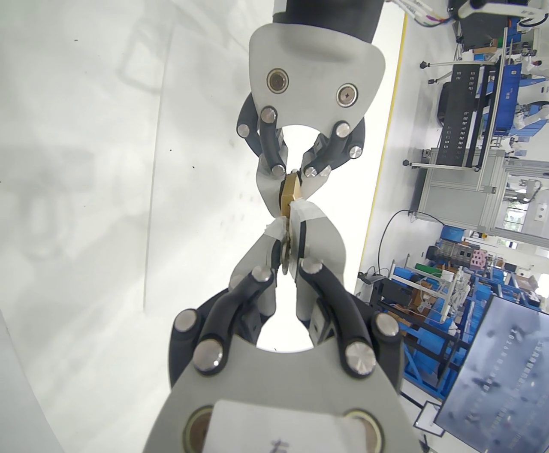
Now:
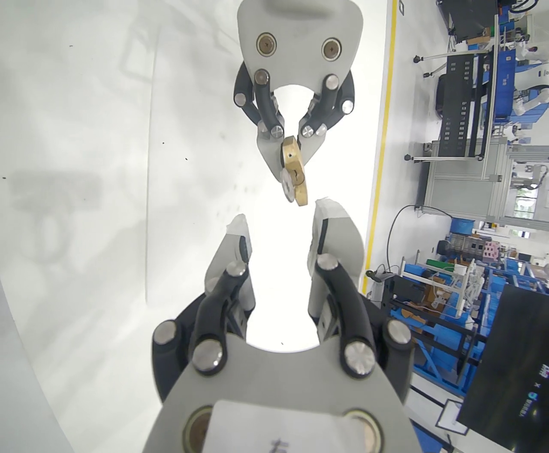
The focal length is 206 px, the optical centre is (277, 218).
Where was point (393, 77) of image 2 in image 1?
[399, 81]
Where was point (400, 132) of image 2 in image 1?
[401, 137]
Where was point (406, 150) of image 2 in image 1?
[405, 156]
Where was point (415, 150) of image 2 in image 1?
[414, 156]
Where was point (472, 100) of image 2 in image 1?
[474, 110]
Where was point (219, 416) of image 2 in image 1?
on the gripper
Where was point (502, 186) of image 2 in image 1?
[496, 198]
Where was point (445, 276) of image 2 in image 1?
[432, 281]
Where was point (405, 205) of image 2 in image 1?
[399, 209]
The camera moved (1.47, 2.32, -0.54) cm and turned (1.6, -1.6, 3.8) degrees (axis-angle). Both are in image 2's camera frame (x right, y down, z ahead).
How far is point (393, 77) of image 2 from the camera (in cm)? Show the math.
Same point in image 1: (399, 81)
Lens distortion: too large to triangulate
Depth by eye ≈ 194.8 cm
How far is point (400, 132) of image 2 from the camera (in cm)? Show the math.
Same point in image 1: (401, 137)
Lens distortion: small
With the camera's turn undone = (401, 137) rotated by (-1.6, 1.6, -3.8) degrees = (402, 134)
Disparity in x = 402 - 400 = 2 px, too small to triangulate
Depth by eye ≈ 221.9 cm
